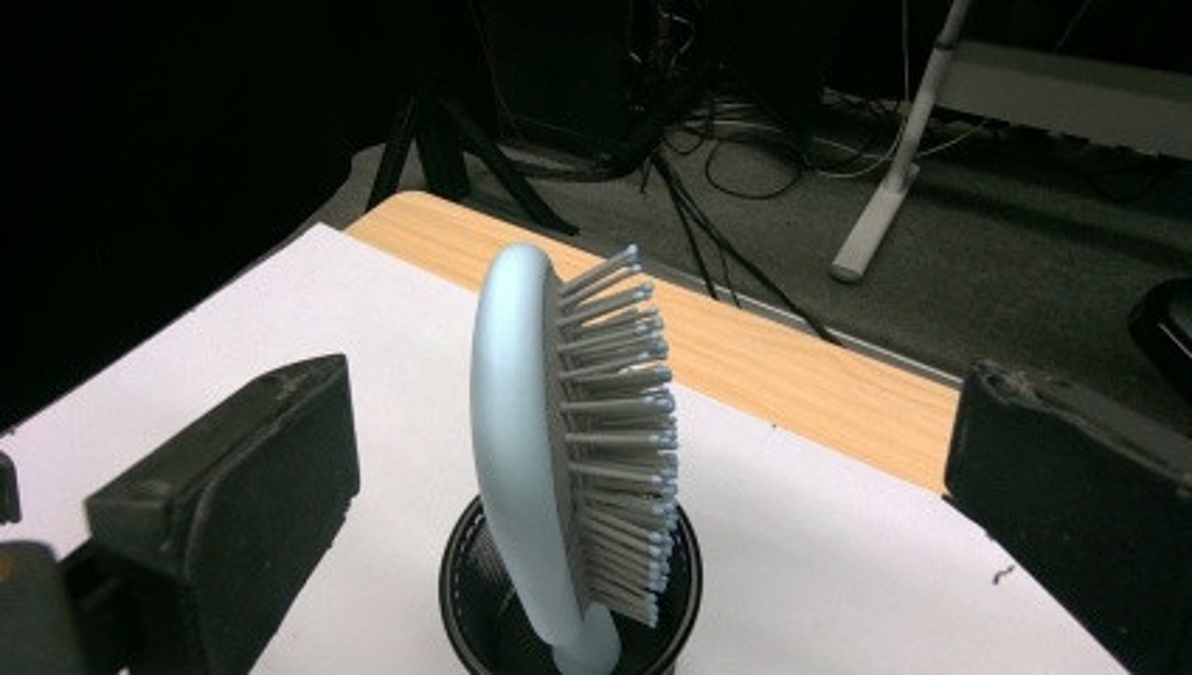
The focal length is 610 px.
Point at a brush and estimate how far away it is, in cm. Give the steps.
Location: (572, 400)
Edge pixels: (476, 459), (676, 459)
Size in pixels = 676 - 476 = 200 px
Actual size: about 4.0 cm
Depth = focal length * actual size / size in pixels = 610 * 4.0 / 200 = 12.2 cm
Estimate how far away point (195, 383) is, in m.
0.399
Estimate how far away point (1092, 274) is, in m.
1.364
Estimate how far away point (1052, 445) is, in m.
0.070
